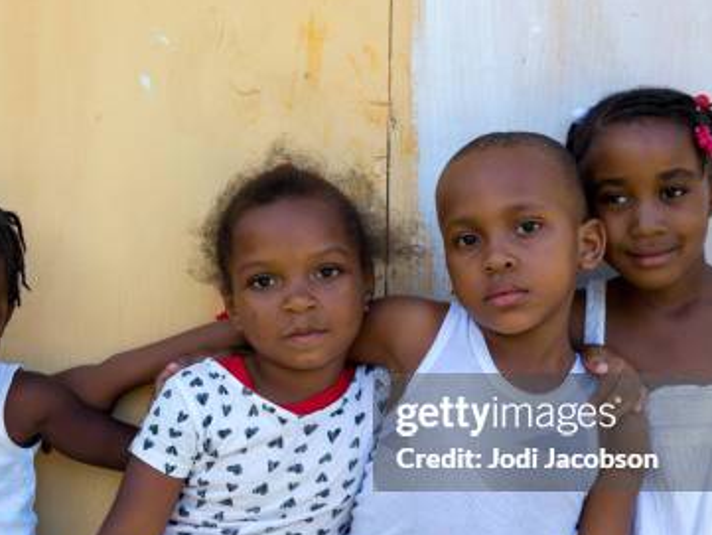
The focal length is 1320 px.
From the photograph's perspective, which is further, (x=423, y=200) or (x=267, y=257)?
(x=423, y=200)

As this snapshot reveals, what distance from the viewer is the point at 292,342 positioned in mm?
2324

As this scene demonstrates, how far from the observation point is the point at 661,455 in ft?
8.19

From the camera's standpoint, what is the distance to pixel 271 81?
8.96ft

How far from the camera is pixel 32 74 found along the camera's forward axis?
106 inches

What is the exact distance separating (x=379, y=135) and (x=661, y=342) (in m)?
0.70

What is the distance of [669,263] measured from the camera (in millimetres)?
2514

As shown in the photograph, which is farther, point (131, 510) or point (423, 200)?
point (423, 200)

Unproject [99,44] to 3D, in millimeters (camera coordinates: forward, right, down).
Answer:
(2704, -529, -461)

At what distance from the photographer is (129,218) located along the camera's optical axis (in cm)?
273

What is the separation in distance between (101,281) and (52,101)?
0.39 meters

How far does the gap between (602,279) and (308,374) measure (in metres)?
0.68

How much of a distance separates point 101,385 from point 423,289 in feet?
2.29

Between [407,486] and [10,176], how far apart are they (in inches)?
41.3

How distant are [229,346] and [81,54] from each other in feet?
2.24

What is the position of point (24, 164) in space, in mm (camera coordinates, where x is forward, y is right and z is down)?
(2708, -689, -214)

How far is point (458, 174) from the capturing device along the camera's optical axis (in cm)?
241

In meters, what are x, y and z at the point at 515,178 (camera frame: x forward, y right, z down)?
(2.36, 0.28, -0.16)

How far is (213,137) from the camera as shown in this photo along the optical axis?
108 inches

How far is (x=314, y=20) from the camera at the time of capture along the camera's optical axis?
2726 mm
